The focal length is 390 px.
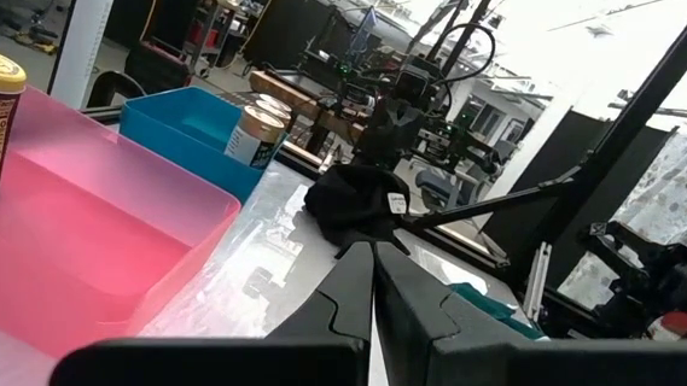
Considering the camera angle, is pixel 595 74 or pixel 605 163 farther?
pixel 595 74

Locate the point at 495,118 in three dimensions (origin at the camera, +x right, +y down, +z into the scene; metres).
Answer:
(1.803, -0.880, 4.648)

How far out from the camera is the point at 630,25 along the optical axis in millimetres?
3955

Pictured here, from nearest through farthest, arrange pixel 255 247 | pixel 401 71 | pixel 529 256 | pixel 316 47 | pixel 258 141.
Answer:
pixel 255 247, pixel 258 141, pixel 401 71, pixel 529 256, pixel 316 47

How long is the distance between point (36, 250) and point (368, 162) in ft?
1.682

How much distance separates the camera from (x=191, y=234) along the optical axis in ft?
1.264

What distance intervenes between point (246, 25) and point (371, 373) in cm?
461.8

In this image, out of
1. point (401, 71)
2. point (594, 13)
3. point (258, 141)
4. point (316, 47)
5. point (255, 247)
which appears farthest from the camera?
point (594, 13)

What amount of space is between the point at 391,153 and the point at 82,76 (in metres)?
2.221

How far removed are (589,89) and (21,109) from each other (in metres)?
4.944

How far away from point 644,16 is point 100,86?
16.258 ft

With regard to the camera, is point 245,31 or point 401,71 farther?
point 245,31

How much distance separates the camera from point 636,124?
0.682 metres

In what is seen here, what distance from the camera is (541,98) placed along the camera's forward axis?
443.1 cm

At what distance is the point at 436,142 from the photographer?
61.6cm

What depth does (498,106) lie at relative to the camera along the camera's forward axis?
4617 mm

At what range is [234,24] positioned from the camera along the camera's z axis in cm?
431.3

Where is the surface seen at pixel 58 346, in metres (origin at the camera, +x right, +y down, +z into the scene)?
(-0.166, 0.090, 0.224)

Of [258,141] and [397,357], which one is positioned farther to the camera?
[258,141]

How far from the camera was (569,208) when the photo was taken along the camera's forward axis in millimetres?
759

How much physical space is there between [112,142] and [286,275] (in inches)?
8.63

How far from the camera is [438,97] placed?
666 millimetres

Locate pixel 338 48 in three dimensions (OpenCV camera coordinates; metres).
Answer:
(-0.043, -1.250, 3.388)
